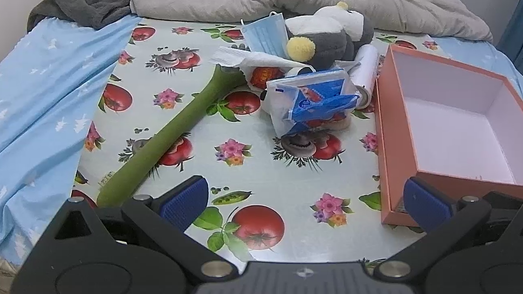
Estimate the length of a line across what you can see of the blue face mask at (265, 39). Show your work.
Real size ≈ 8.6 cm
Edges: (246, 44), (287, 34)
Size in the image = √((287 − 246)² + (44 − 34)²) = 42 px
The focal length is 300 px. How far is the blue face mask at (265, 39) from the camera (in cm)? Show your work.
Depth = focal length × real size / size in the image = 300 × 8.6 / 42 = 61.4 cm
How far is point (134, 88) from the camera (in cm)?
53.4
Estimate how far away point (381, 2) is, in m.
0.885
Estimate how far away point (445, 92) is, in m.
0.641
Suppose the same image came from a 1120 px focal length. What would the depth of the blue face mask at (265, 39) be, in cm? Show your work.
Depth = focal length × real size / size in the image = 1120 × 8.6 / 42 = 229.3 cm
